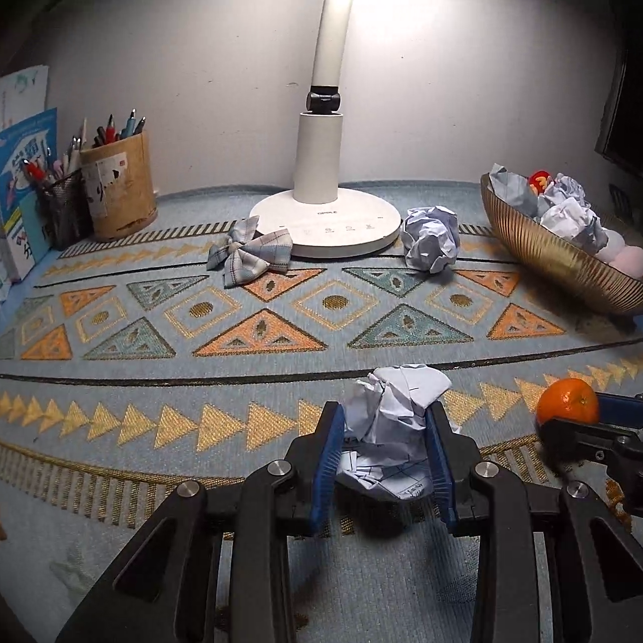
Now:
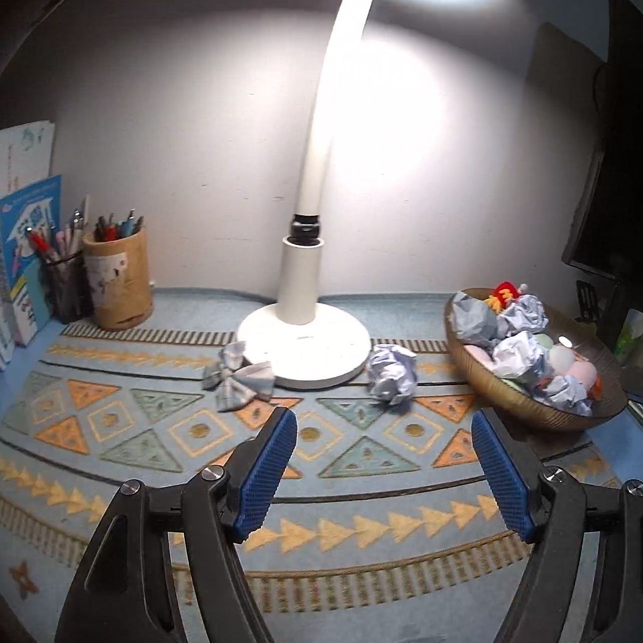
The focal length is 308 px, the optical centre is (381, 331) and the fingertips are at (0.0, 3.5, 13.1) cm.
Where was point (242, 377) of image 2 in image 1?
[253, 247]
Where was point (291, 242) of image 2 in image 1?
[308, 113]
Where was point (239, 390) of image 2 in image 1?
[250, 263]
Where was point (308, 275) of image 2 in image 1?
[329, 146]
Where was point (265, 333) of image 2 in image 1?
[280, 211]
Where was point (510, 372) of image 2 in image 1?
[562, 235]
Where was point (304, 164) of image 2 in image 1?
[321, 35]
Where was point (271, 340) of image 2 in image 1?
[288, 216]
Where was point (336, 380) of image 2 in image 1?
[365, 248]
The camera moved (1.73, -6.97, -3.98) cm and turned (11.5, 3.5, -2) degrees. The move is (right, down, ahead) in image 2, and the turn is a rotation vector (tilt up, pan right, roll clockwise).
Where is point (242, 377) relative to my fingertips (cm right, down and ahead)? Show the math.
Match in image 1: (253, 247)
Lens distortion: too large to triangulate
Estimated depth ≈ 27.0 cm
Right of the camera ≈ -13.2 cm
Down from the camera ≈ 4.4 cm
Offset = (right, down, depth) - fingertips = (-13.2, 4.4, 27.0) - (0.0, 3.5, 13.1) = (-13.2, 0.9, 13.9) cm
Would the fingertips close on that exact spot? no
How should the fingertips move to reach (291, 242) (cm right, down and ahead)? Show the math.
Match in image 1: (308, 113)
Lens distortion: too large to triangulate
Estimated depth ≈ 32.5 cm
Right of the camera ≈ -10.1 cm
Down from the camera ≈ -10.0 cm
Offset = (right, down, depth) - fingertips = (-10.1, -10.0, 32.5) - (0.0, 3.5, 13.1) = (-10.1, -13.5, 19.4) cm
Would the fingertips close on that exact spot? no
